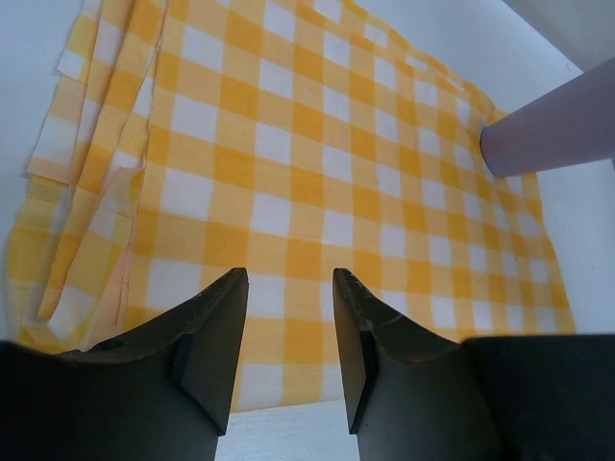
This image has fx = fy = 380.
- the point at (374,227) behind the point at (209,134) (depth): 5.3 cm
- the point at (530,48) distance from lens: 56.7 cm
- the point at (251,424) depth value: 20.5 cm
